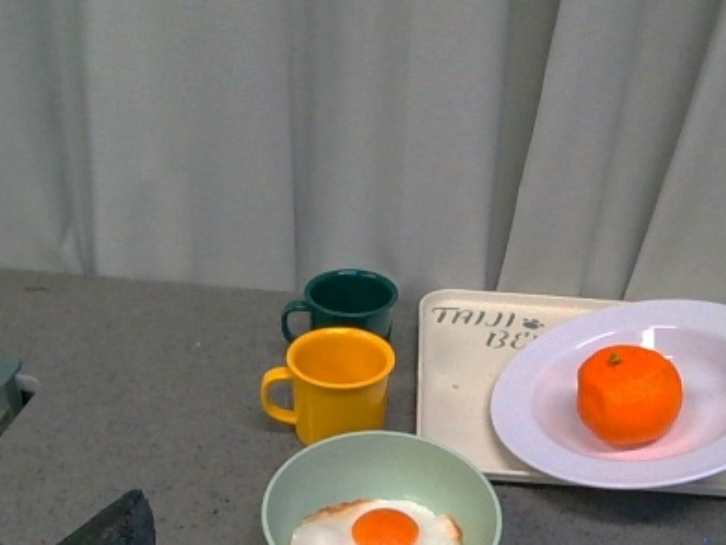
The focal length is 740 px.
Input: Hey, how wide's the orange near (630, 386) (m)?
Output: 0.072
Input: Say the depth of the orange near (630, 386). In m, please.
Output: 0.523
